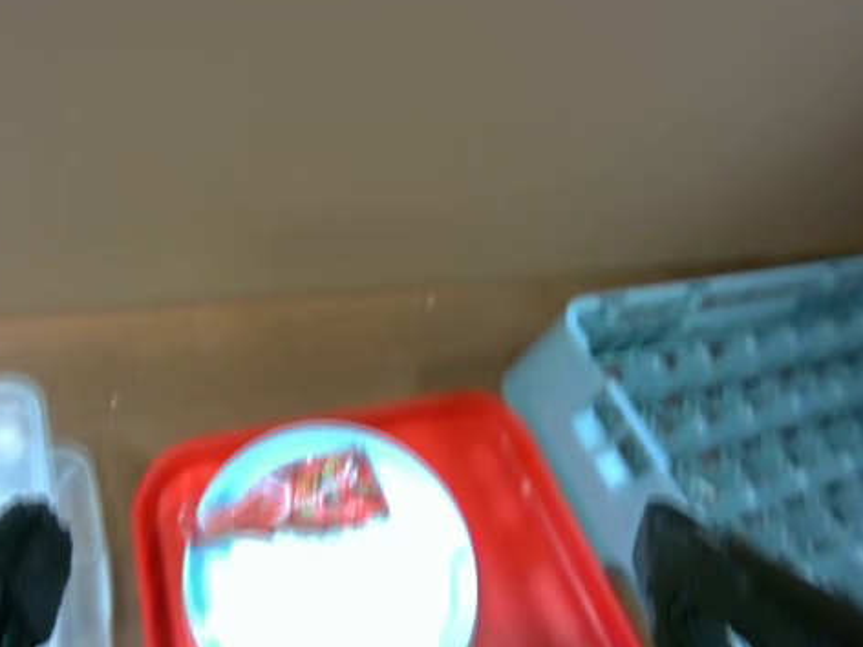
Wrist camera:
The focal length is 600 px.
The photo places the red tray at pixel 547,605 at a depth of 40.5 centimetres.
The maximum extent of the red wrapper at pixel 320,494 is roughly 11.5 centimetres.
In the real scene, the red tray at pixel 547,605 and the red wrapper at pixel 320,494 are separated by 17.4 centimetres, point to point.
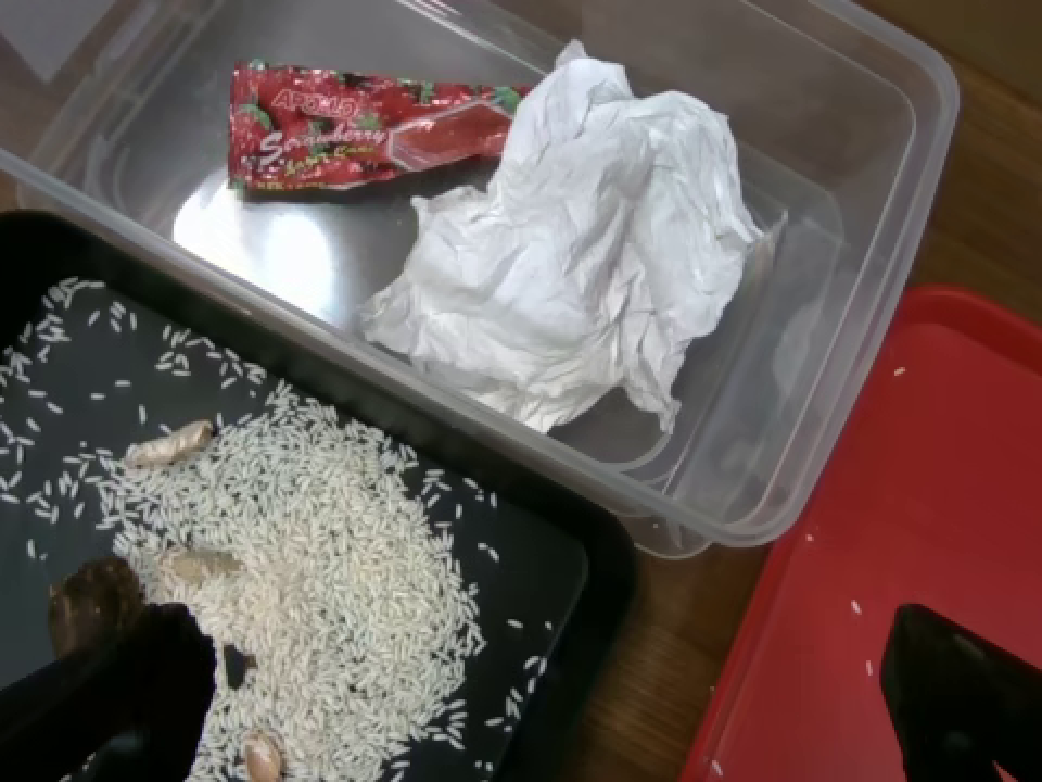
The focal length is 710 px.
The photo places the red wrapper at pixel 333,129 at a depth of 30.1 centimetres.
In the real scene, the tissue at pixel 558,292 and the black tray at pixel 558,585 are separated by 11.8 centimetres, point to point.
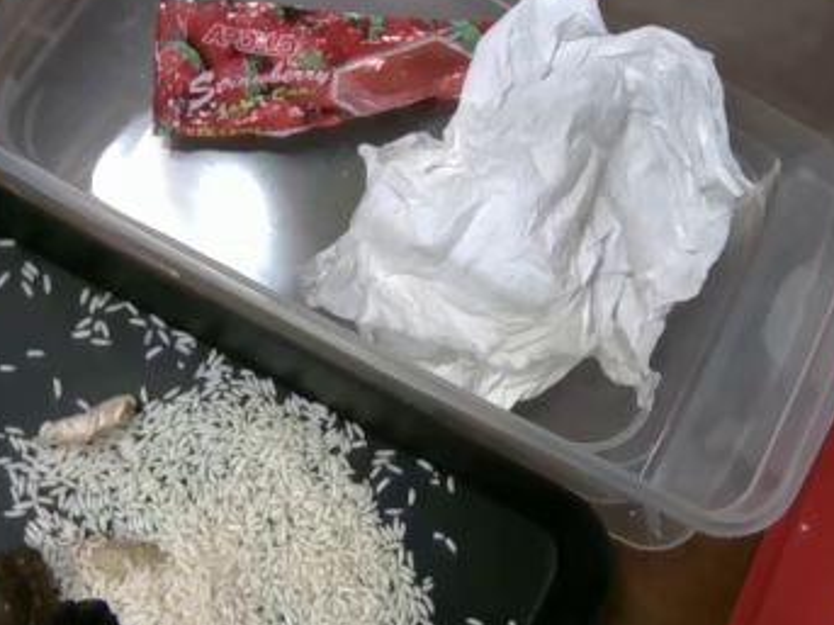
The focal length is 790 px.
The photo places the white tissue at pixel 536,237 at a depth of 26.7 centimetres.
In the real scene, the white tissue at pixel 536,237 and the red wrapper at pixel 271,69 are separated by 12.7 centimetres, point to point.
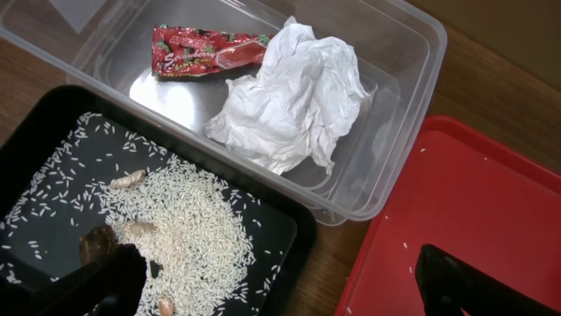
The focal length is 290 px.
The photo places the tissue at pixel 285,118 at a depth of 26.6 centimetres.
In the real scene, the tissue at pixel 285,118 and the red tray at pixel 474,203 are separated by 24.0 centimetres, point to point.
